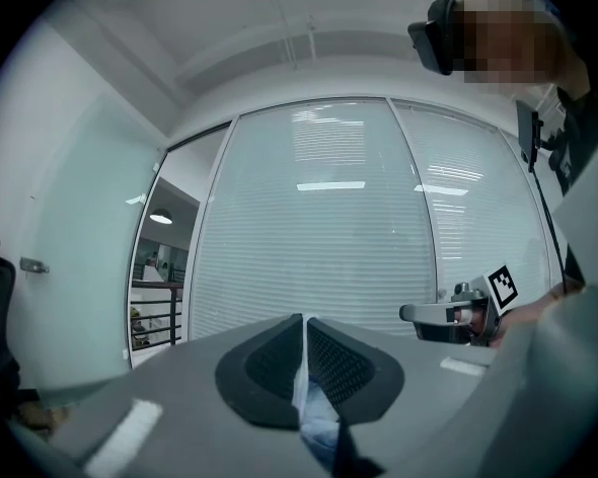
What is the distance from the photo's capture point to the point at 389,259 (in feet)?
1.78

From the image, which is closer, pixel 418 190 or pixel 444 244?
pixel 444 244

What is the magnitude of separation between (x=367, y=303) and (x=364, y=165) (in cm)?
63.2

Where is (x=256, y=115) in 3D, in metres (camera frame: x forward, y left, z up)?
(0.992, 0.333, 0.964)

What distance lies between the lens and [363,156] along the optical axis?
693mm

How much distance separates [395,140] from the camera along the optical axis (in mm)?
683

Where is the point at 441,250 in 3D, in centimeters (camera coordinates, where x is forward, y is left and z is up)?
(49.2, -59.0, -4.6)

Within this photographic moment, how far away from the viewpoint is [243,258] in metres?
0.68

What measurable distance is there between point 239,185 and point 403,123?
107.0 cm

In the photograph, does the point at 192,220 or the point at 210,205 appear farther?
the point at 192,220

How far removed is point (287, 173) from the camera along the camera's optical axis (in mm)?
756

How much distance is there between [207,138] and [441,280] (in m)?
2.01

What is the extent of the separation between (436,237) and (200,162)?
248.3cm

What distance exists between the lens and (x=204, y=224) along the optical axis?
0.78 m

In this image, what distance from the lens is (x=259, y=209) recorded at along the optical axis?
0.73 m

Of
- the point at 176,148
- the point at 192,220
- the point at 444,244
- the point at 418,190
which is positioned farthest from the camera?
the point at 192,220

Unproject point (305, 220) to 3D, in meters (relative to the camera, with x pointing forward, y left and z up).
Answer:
(0.664, -0.029, 0.083)

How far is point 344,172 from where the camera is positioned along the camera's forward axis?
27.12 inches

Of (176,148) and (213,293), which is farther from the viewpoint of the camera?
(176,148)

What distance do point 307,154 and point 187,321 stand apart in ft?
3.58

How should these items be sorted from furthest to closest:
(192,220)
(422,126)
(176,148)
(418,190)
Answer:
(192,220) → (176,148) → (422,126) → (418,190)

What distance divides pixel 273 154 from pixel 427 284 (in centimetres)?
99.8

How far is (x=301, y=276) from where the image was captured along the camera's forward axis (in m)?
0.60
